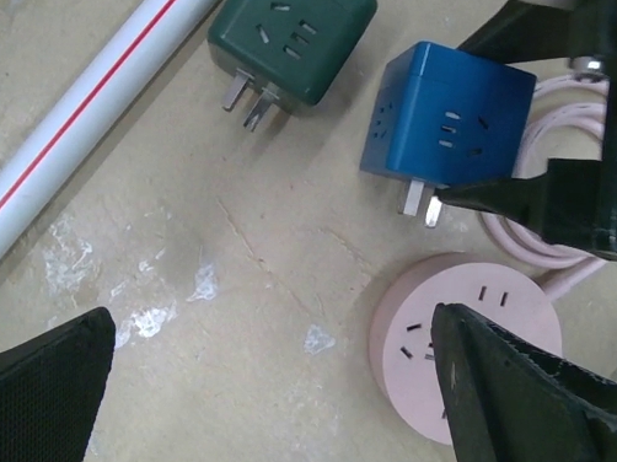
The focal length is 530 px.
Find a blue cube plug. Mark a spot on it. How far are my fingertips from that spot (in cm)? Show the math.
Where the fingertips would meet: at (280, 313), depth ≈ 14.8 cm
Blue cube plug: at (455, 98), depth ≈ 23.1 cm
Ahead = object depth − fingertip depth = 23.1 − 14.8 = 8.3 cm
Right of the fingertips ≈ 7.2 cm
Down from the fingertips ≈ -8.0 cm
Distance = √(ahead² + right² + down²) = √(8.3² + 7.2² + (-8.0)²) = 13.6 cm
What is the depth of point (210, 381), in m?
0.289
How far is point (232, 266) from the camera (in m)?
0.285
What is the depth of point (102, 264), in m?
0.276
